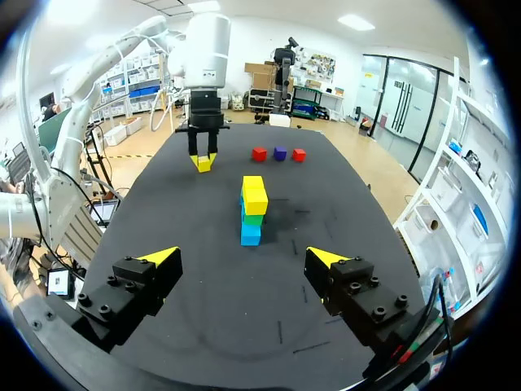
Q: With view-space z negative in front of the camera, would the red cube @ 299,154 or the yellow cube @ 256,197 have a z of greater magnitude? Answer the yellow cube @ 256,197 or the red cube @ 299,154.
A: the red cube
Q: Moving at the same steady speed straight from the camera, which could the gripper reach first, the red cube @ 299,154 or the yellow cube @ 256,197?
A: the yellow cube
